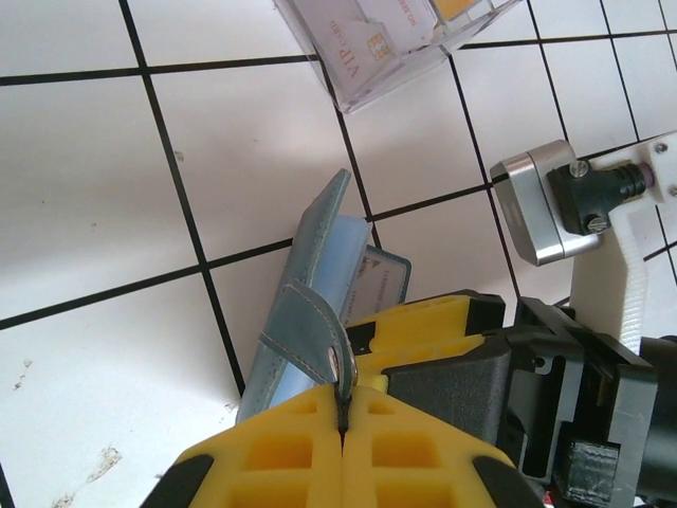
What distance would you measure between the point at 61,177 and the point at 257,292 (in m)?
0.102

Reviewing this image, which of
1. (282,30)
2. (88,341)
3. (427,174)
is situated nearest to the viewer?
(88,341)

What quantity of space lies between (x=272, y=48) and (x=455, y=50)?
12.9cm

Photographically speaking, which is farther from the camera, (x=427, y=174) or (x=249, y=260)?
(x=427, y=174)

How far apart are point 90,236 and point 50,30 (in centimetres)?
9.5

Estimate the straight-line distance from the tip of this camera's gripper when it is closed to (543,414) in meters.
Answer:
0.074

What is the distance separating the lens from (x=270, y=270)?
22.0 centimetres

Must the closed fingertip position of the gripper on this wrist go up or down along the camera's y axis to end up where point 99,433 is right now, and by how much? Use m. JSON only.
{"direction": "down", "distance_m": 0.043}

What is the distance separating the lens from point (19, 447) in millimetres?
168

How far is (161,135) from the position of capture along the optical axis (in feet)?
0.667

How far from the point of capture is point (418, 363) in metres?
0.133

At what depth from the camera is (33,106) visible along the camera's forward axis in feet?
0.595

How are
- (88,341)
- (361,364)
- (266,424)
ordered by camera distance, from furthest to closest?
(88,341), (361,364), (266,424)

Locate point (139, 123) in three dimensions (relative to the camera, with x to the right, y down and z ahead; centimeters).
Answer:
(-9.5, -6.4, 19.9)

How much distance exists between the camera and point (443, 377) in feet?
0.416

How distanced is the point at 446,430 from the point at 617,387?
7.7 centimetres

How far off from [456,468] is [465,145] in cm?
26.3

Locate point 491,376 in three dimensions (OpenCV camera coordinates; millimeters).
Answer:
(46, 36, 124)

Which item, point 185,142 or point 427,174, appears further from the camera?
point 427,174

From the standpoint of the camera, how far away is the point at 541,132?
0.324 meters

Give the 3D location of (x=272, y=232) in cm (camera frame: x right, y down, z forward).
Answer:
(-3.4, -1.3, 22.3)

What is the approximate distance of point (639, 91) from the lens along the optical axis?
39.0 cm

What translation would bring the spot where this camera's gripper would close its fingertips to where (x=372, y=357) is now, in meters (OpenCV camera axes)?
(0.012, 0.003, 0.059)

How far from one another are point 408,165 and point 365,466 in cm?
22.7

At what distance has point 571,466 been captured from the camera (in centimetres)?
12.0

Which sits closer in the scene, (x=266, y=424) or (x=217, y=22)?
(x=266, y=424)

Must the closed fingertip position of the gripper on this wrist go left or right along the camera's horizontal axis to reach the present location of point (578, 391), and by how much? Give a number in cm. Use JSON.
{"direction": "right", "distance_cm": 7.1}
